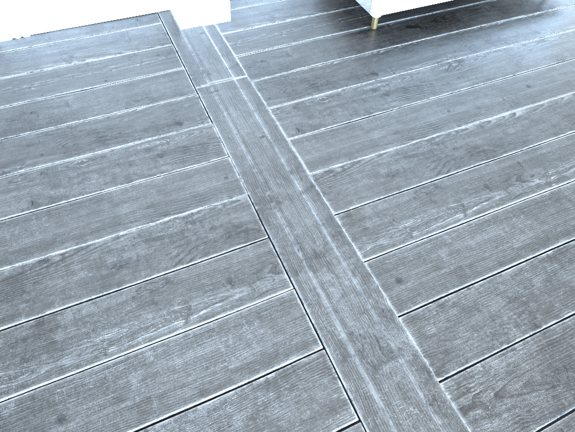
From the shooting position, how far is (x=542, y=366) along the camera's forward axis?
4.10 ft

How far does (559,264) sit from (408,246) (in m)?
0.42

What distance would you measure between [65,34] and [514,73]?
184 centimetres

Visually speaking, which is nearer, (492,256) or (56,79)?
(492,256)

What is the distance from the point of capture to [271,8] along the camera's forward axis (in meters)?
2.20

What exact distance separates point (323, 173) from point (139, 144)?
24.1 inches

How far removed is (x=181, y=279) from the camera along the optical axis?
1.35 metres

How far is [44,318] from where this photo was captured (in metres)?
1.27

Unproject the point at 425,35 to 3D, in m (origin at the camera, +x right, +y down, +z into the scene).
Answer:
(0.60, -0.78, 2.11)

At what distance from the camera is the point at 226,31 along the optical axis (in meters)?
2.07

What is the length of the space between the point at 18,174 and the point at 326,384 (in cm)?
111

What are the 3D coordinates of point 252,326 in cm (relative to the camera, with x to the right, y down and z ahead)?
(-9, 27, 128)

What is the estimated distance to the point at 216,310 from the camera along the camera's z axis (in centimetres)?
130

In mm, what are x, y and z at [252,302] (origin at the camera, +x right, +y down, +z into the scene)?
(-88, 218, 1320)

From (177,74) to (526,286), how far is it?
4.54 ft

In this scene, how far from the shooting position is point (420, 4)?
6.62 ft

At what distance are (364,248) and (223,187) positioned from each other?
46 centimetres

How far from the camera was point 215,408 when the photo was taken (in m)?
1.16

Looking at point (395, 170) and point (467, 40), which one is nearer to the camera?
point (395, 170)

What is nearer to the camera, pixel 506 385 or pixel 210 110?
pixel 506 385

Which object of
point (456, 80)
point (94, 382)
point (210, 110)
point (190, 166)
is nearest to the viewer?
point (94, 382)

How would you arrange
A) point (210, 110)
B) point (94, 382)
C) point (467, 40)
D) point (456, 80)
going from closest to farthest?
point (94, 382) < point (210, 110) < point (456, 80) < point (467, 40)

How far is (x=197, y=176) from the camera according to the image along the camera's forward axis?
157 centimetres
